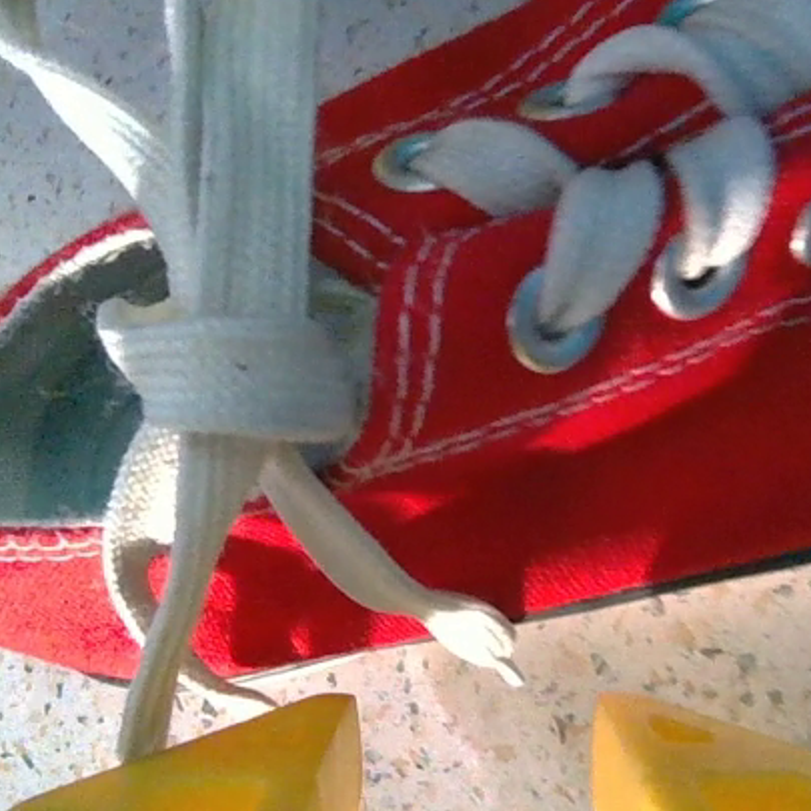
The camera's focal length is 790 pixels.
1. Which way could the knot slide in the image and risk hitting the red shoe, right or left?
Right.
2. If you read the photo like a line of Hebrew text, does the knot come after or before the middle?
After.
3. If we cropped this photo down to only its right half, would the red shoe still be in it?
Yes.
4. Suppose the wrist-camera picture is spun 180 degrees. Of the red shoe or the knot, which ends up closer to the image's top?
The knot.
